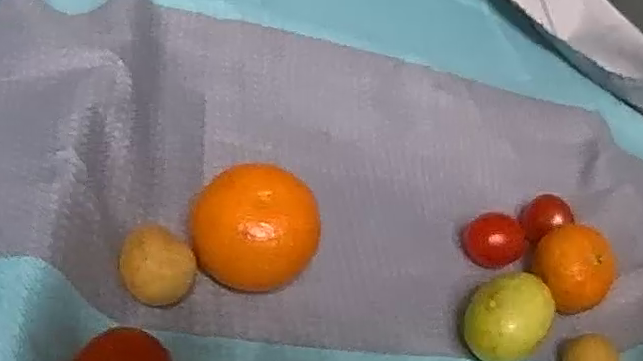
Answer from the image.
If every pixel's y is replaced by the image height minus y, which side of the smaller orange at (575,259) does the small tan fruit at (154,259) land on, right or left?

left

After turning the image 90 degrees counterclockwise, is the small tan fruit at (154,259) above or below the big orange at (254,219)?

below

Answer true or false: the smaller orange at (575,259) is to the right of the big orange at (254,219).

true

